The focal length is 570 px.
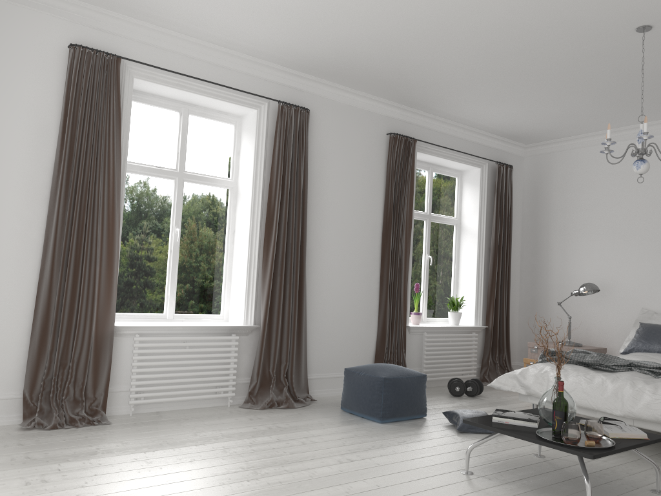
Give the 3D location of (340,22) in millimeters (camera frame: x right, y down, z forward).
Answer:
(75, -1682, 4279)

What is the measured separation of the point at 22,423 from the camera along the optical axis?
3.85 meters

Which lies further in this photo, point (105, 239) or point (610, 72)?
point (610, 72)

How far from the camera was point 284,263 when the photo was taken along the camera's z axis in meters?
5.17

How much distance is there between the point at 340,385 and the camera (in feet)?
18.5

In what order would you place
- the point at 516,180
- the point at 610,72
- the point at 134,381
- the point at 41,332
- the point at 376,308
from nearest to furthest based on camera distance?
the point at 41,332 → the point at 134,381 → the point at 610,72 → the point at 376,308 → the point at 516,180

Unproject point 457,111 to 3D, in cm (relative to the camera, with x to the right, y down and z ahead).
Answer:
(139, -148, 622)

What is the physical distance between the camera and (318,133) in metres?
5.54

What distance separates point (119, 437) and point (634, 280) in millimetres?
5437

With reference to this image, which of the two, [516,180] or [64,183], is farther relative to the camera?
[516,180]

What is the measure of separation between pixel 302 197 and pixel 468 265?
276 cm

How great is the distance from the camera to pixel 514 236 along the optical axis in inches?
291

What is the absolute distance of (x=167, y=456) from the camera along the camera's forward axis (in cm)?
341

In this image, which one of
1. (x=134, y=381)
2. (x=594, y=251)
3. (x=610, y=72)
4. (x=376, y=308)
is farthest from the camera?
(x=594, y=251)

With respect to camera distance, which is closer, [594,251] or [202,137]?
[202,137]

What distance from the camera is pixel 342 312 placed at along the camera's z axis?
5678 mm

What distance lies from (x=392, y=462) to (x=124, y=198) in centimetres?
277

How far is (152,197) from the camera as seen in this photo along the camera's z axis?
491 cm

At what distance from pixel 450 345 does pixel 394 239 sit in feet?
4.97

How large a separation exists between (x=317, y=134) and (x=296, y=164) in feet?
1.64

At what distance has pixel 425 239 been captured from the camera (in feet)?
22.6

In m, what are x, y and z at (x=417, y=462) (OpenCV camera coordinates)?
(0.54, 1.34, 3.56)

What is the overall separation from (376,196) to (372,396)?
2.23 m
